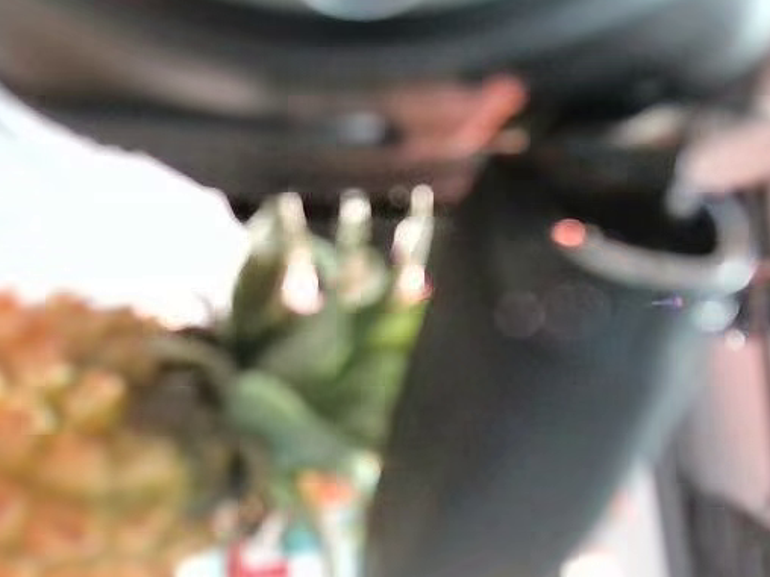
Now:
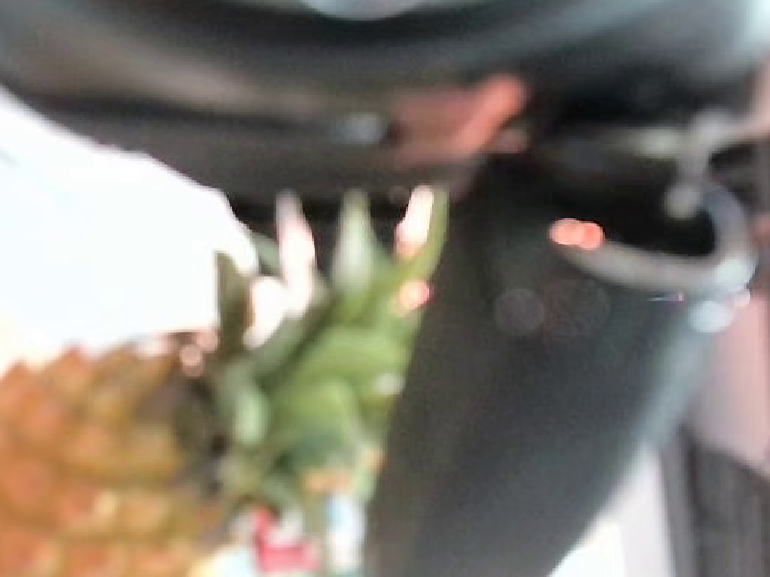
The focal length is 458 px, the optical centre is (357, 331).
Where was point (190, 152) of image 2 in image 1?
on the gripper
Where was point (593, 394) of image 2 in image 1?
on the gripper
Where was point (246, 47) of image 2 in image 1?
on the gripper
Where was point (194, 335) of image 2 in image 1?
moved
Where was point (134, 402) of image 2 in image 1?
moved
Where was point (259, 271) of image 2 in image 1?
moved
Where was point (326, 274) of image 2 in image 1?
moved
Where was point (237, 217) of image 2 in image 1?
on the gripper
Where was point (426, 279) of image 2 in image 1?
on the gripper
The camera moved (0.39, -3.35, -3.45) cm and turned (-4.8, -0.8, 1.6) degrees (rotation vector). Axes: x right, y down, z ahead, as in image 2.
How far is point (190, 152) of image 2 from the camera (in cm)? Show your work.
In image 1: it moves with the camera, so can't triangulate
Depth by eye ≈ 6.0 cm
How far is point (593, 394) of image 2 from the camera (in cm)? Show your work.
In image 1: it moves with the camera, so can't triangulate
Depth by eye ≈ 6.0 cm
